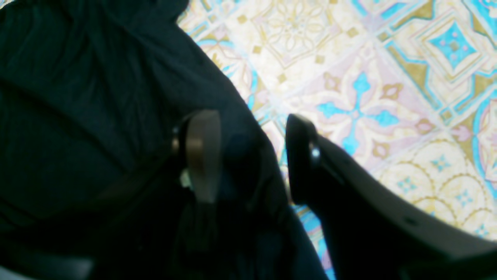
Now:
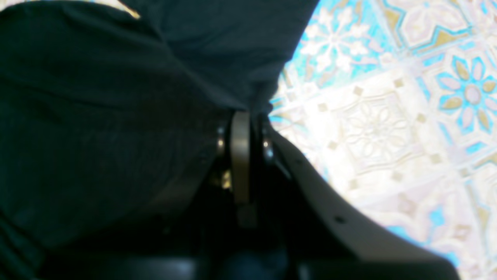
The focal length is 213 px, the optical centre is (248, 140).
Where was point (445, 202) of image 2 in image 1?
[369, 69]
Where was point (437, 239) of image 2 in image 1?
[365, 103]
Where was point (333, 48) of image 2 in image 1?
out of view
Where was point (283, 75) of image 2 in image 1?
[201, 1]
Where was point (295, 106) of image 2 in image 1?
[217, 26]
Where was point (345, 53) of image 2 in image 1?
out of view
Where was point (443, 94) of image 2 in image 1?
out of view
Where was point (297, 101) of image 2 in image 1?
[218, 21]
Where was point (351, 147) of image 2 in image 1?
[274, 45]
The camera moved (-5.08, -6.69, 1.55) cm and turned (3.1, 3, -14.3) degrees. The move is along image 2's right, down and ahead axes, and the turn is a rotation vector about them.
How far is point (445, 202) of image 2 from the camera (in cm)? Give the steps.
Match in image 1: (369, 69)
Lens distortion: small
With the camera's turn undone = (369, 69) rotated by (-3.1, -3, 14.3) degrees = (365, 113)
Parallax in y = 113 − 202 = -89 px
Pixels from centre = 113 − 140 = -27 px
Depth = (focal length × move down − pixels from centre × move ahead) / parallax = (213 × (-6.69) − (-27) × 1.55) / (-89) = (-1424.97 − (-41.85)) / (-89) = -1383.12 / (-89) = 15.5 cm
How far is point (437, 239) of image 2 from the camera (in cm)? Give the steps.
Match in image 1: (365, 103)
Lens distortion: small
With the camera's turn undone = (365, 103) rotated by (-3.1, -3, 14.3) degrees = (354, 143)
Parallax in y = 143 − 239 = -96 px
Pixels from centre = 143 − 140 = 3 px
Depth = (focal length × move down − pixels from centre × move ahead) / parallax = (213 × (-6.69) − 3 × 1.55) / (-96) = (-1424.97 − 4.65) / (-96) = -1429.62 / (-96) = 14.9 cm
